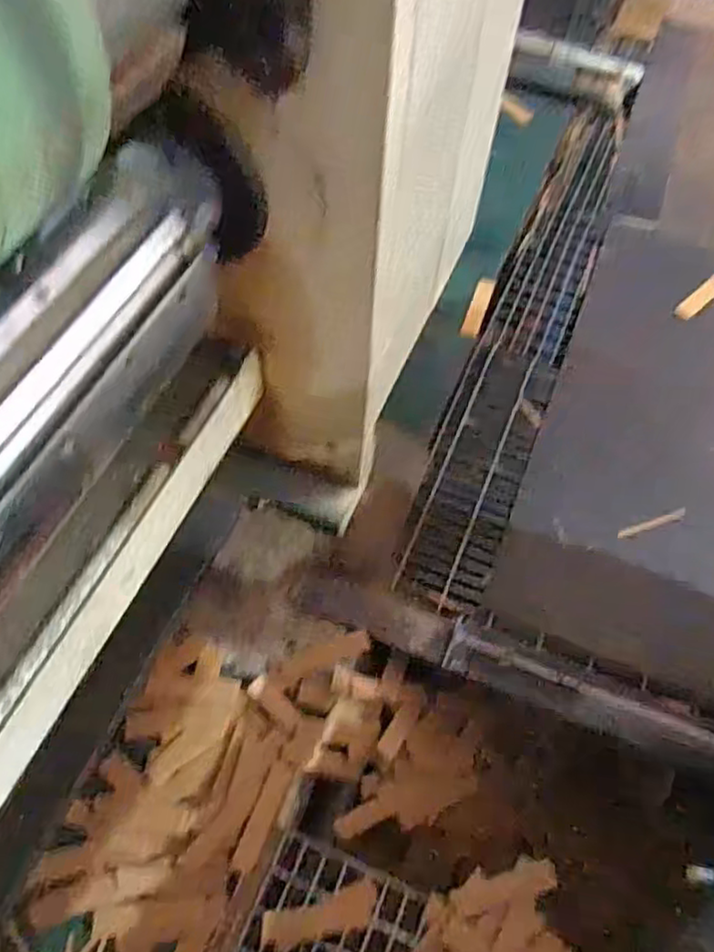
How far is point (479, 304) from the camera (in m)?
1.673
